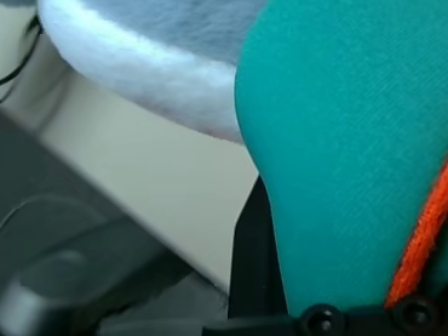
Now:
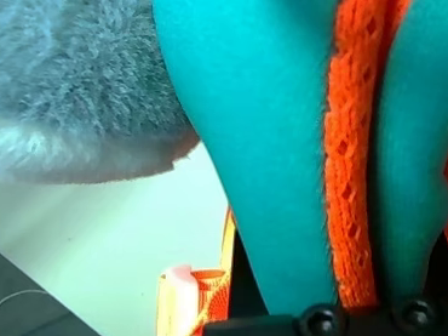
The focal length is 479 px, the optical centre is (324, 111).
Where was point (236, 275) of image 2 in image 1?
on the gripper
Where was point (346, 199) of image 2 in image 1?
out of view
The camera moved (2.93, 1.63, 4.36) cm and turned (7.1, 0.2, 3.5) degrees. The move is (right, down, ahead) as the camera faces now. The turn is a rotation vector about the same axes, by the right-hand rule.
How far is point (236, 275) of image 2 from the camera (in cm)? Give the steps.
Same point in image 1: it moves with the camera, so can't triangulate
Depth ≈ 8.1 cm
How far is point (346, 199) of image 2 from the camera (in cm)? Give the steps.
Same point in image 1: out of view, so can't triangulate
Depth ≈ 6.8 cm
